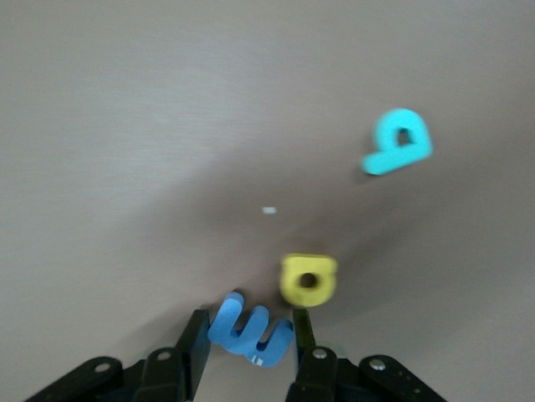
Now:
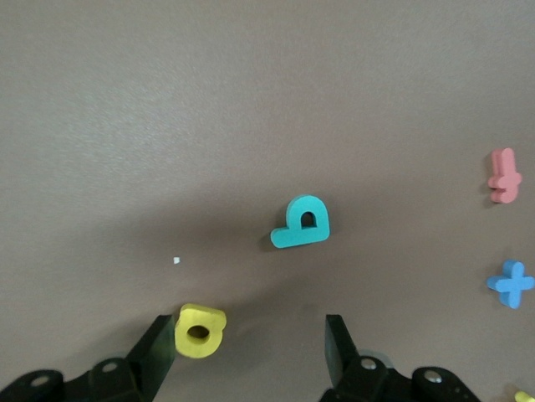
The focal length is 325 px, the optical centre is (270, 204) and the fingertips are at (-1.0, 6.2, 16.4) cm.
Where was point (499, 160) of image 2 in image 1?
out of view
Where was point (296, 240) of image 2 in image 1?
[395, 162]
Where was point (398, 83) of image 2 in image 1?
out of view
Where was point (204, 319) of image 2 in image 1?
[312, 265]
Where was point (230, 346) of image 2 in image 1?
[344, 290]
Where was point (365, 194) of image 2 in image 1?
[466, 95]
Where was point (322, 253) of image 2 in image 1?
[430, 170]
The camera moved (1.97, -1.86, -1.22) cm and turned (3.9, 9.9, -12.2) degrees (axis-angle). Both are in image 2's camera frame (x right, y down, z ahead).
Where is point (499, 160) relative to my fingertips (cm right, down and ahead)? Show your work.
In image 1: out of view, so can't triangulate
Estimated depth ≈ 19.7 cm
Right of the camera ≈ 14.1 cm
Down from the camera ≈ -2.7 cm
Offset = (right, down, depth) − fingertips = (14.1, -2.7, 19.7) − (-1.0, 6.2, 16.4) = (15.1, -8.9, 3.3) cm
Between the fingers? no
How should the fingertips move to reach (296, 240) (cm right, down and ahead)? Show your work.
In image 1: (395, 162)
Lens distortion: small
Corrected for the turn = (395, 162) rotated by (-3.9, -9.9, 12.2) degrees = (337, 206)
Disparity in x = 337 − 296 = 41 px
Pixels from centre = 337 − 270 = 67 px
Depth = (focal length × move right − pixels from centre × move ahead) / disparity = (325 × 1.97 − 67 × (-1.22)) / 41 = (640.25 − (-81.74)) / 41 = 721.99 / 41 = 17.6 cm
Right of the camera = (x − centre x) × depth / focal length = (296 − 270) × 17.6 / 325 = 1.4 cm
Down from the camera = (y − centre y) × depth / focal length = (240 − 204) × 17.6 / 325 = 1.9 cm
Offset = (right, down, depth) − fingertips = (1.4, 1.9, 17.6) − (-1.0, 6.2, 16.4) = (2.4, -4.3, 1.2) cm
Between the fingers? no
